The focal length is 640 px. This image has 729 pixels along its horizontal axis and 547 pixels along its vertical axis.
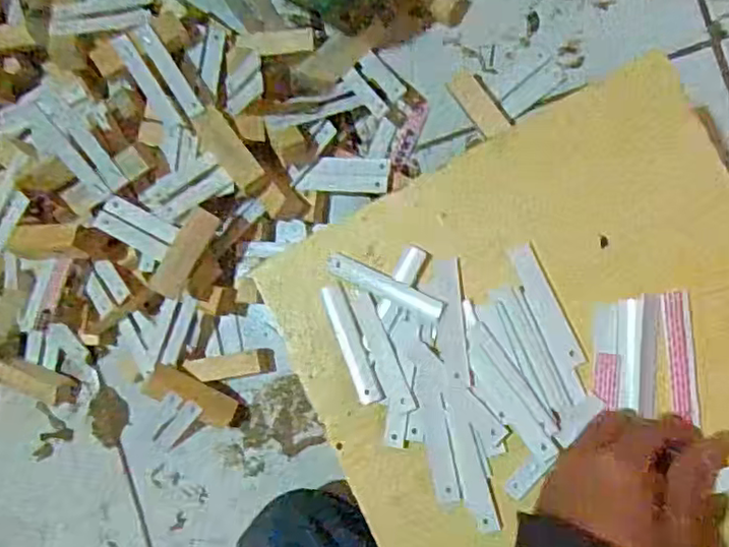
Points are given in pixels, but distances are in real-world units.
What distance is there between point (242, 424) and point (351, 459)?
190mm

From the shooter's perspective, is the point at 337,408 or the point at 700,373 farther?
the point at 337,408

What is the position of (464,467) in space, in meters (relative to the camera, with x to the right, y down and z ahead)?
(0.065, 0.126, 0.403)

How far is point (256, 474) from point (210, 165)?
277mm

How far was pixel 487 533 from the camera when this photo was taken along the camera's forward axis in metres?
0.395

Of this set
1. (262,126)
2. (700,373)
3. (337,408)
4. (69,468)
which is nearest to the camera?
(700,373)

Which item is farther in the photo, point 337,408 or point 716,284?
point 337,408

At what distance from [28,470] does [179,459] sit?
16.2 cm

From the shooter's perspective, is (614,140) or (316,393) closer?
(614,140)

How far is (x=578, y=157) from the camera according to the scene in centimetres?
40.0

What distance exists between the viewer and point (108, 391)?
624mm

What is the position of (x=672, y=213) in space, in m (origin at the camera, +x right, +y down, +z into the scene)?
(0.190, -0.037, 0.385)

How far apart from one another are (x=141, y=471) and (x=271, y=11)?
428 millimetres

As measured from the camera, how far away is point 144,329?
0.583 meters

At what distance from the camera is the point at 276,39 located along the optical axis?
579 mm

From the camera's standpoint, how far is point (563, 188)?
402mm

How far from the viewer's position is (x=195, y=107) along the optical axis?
56.1 centimetres

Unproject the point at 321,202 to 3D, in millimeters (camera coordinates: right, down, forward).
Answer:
(-35, -60, 568)

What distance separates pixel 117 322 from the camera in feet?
1.930

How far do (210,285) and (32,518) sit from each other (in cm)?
30.5

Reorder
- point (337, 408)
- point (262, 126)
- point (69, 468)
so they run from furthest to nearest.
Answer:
point (69, 468) > point (262, 126) > point (337, 408)

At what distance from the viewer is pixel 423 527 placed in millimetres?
409

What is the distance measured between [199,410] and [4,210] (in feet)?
0.784
